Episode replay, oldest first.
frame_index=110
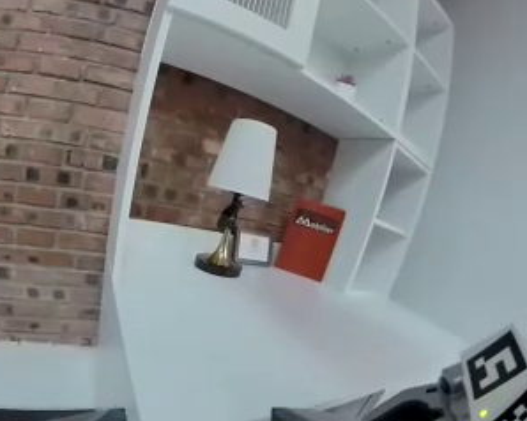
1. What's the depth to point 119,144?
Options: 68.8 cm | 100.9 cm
68.8 cm
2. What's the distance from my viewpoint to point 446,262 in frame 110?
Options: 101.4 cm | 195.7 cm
101.4 cm
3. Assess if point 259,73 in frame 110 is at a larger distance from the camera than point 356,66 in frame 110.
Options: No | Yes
No
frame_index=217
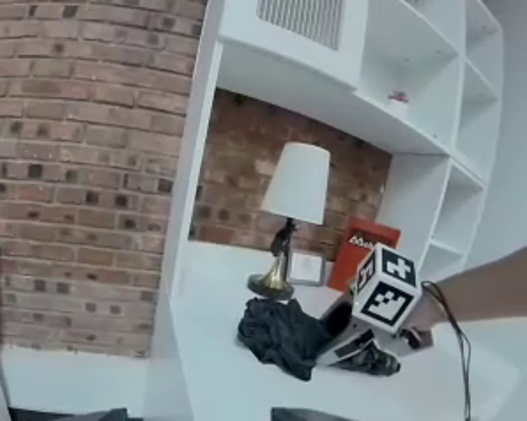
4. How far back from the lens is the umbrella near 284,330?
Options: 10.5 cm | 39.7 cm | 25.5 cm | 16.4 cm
39.7 cm
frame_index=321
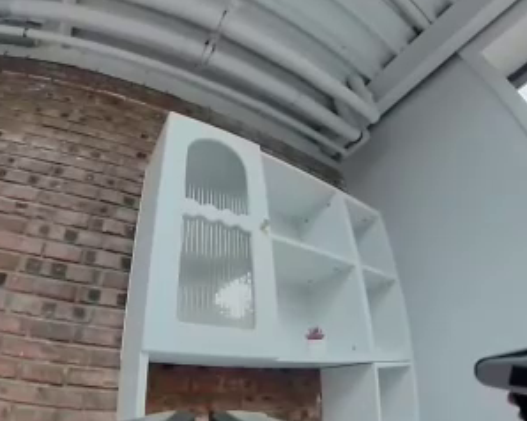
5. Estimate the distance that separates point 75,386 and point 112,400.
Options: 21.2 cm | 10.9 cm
10.9 cm
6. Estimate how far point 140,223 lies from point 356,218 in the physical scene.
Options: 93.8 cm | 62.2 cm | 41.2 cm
93.8 cm
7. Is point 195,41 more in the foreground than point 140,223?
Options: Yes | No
No
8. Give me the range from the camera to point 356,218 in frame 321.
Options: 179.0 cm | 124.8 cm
124.8 cm
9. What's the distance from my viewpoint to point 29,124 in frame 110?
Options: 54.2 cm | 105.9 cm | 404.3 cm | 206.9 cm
54.2 cm
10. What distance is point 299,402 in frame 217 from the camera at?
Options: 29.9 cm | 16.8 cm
29.9 cm
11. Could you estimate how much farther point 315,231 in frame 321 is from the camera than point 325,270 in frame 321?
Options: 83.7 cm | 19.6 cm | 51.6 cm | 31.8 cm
19.6 cm
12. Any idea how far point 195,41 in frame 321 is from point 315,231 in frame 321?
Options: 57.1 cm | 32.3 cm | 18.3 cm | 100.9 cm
100.9 cm
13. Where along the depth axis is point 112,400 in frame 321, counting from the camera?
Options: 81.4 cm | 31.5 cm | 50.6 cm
50.6 cm
